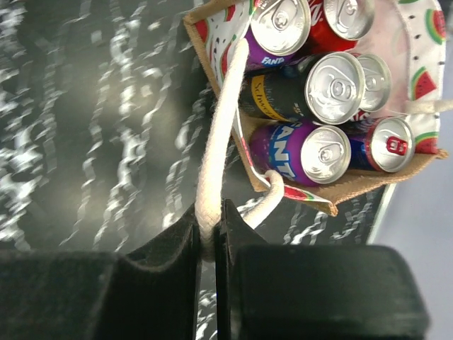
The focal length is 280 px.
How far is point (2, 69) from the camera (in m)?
0.257
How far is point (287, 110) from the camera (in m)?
0.239
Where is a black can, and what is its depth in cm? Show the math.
Pixel: (320, 88)
Edge pixels: (301, 59), (301, 118)
Size in the image = 118 - 59 = 59 px
Physical size ≈ 4.6 cm
Distance = focal length · physical size / size in the image = 280 · 4.6 / 59 = 21.8 cm
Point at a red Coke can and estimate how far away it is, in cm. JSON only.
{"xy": [340, 21], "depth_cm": 22.7}
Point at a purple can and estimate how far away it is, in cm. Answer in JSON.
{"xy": [308, 152], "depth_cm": 24.6}
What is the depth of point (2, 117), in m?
0.264
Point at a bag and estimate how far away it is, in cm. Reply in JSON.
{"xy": [413, 24], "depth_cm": 23.7}
